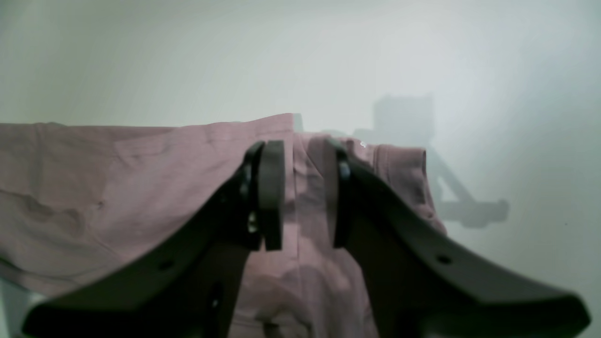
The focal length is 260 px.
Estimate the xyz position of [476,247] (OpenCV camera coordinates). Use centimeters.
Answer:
(12.8, 5.7, 18.8)

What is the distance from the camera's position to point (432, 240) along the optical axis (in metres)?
0.062

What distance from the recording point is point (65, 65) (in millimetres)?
231

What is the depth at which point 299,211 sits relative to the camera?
0.579 feet

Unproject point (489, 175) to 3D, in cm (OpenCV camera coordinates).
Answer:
(14.1, 0.5, 19.1)

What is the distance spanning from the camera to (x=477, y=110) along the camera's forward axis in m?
0.196

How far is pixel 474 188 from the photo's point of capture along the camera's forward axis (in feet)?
0.628

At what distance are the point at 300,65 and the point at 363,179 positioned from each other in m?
0.155

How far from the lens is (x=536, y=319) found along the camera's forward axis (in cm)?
3.8

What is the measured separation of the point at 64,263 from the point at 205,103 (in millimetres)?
161

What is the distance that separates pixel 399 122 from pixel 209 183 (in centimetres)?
15.1

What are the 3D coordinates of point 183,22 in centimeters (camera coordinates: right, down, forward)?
(-10.4, -12.9, 22.5)

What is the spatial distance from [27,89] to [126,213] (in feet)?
0.561

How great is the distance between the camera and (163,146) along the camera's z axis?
196 millimetres

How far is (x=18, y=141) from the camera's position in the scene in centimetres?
21.8

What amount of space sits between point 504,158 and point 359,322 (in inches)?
6.25

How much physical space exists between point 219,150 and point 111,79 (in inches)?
5.28

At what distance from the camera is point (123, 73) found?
0.225m
